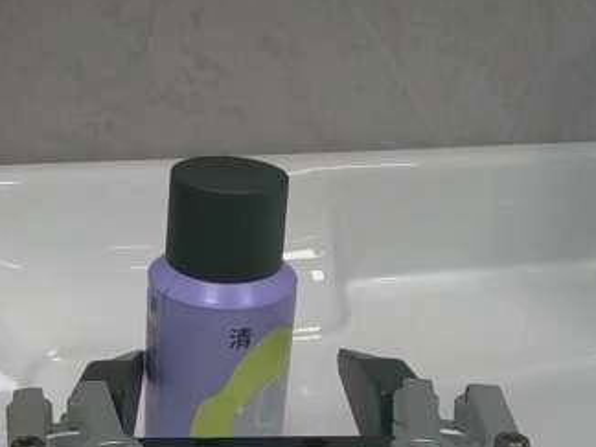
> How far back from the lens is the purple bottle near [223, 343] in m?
0.184 meters
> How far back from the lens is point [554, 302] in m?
0.413 meters
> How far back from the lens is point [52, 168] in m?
0.364 meters
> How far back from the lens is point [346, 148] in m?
0.418 meters
